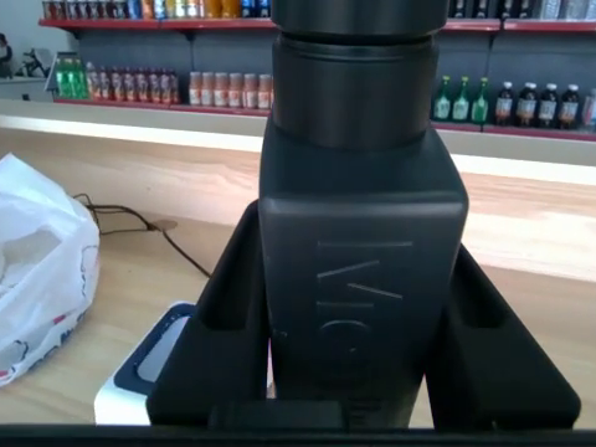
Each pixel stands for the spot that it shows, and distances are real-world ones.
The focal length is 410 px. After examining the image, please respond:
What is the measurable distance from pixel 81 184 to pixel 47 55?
3383 millimetres

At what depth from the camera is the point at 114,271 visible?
52.3 centimetres

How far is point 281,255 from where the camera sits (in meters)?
0.07

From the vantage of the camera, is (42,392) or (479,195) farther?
(479,195)

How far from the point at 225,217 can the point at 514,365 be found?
0.59 m

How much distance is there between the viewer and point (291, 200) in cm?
6.6

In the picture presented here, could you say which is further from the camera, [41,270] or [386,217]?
[41,270]

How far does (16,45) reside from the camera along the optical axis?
3351 millimetres

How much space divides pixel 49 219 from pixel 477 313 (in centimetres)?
54.9

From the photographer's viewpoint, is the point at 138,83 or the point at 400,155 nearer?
the point at 400,155

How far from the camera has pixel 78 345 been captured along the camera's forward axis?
0.40 metres

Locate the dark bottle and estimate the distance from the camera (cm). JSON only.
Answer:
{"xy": [527, 107], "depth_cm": 155.2}

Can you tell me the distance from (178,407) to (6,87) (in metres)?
3.89

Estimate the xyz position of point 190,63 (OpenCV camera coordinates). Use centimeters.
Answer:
(-52.7, -78.6, 201.7)

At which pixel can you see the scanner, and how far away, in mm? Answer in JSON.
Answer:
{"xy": [144, 374], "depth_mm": 278}

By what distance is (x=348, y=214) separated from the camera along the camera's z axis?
0.216 feet

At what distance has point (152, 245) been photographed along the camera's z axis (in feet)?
1.91

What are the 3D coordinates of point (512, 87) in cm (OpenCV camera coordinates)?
(88.5, -56.1, 164.3)

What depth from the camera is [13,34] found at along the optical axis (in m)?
3.32
